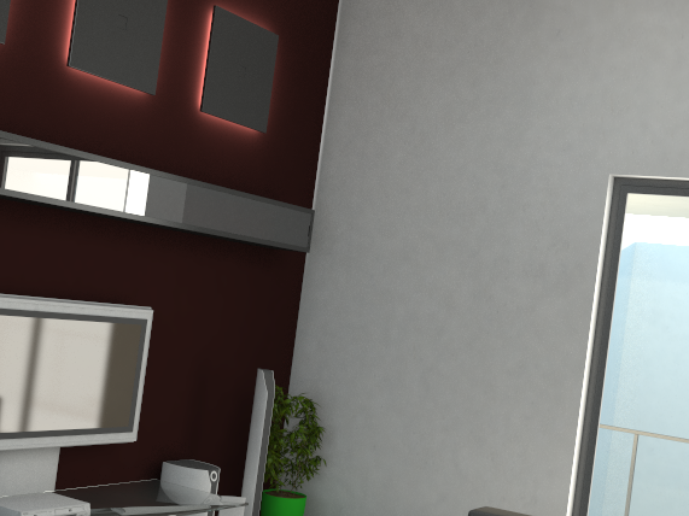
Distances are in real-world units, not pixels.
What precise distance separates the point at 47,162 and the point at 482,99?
10.3 ft

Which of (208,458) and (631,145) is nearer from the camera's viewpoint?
(631,145)

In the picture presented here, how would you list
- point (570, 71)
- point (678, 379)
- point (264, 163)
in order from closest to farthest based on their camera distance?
point (678, 379)
point (570, 71)
point (264, 163)

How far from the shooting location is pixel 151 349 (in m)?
6.66

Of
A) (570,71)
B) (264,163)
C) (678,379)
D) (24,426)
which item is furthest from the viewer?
(264,163)

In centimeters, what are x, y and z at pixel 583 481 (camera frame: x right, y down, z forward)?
(154, 144, 678)

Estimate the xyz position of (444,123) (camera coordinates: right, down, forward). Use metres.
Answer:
(0.70, -0.94, 7.47)

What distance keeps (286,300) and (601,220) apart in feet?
7.79

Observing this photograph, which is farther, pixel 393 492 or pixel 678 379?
pixel 393 492

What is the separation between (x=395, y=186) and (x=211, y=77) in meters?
1.57

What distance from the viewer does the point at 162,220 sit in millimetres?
6202

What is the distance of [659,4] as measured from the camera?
6.74m

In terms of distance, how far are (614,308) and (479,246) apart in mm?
1009

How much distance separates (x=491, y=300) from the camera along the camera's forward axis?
7.15 meters

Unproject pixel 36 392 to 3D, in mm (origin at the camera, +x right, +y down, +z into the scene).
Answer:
(-1613, 708, 5671)

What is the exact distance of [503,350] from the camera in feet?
23.2

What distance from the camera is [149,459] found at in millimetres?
6730

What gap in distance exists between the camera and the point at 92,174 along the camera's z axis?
18.8ft

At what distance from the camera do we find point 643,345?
6669 millimetres

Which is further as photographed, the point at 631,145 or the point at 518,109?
the point at 518,109

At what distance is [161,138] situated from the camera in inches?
259

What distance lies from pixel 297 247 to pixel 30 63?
2.31m

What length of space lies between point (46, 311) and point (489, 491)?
3.12 metres
